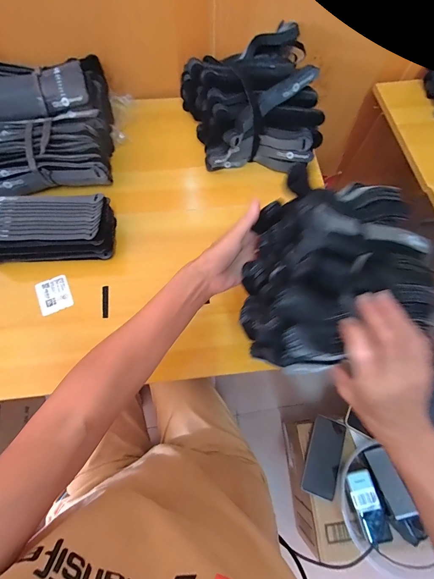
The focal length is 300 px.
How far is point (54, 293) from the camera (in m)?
0.47
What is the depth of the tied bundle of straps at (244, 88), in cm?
56.2
